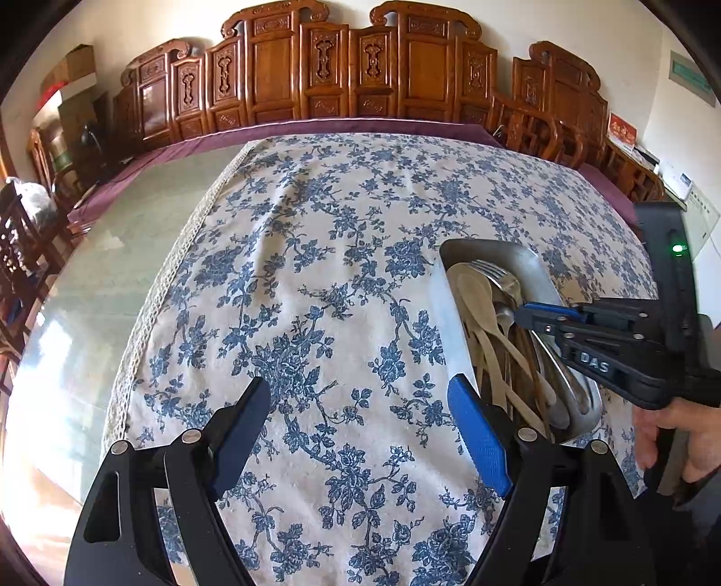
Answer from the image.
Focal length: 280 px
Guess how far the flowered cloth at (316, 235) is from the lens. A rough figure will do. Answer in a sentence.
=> The camera is separated from the flowered cloth at (316, 235) by 0.35 metres.
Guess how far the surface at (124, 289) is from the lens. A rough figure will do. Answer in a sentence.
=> The camera is separated from the surface at (124, 289) by 0.29 metres.
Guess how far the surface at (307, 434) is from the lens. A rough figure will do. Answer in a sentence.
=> The camera is separated from the surface at (307, 434) by 0.20 metres.
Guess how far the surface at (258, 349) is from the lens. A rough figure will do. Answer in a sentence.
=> The camera is separated from the surface at (258, 349) by 0.25 metres.
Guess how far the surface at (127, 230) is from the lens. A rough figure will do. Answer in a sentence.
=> The camera is separated from the surface at (127, 230) by 0.38 metres.
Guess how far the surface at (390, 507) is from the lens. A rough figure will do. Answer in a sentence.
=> The camera is separated from the surface at (390, 507) by 0.17 metres.
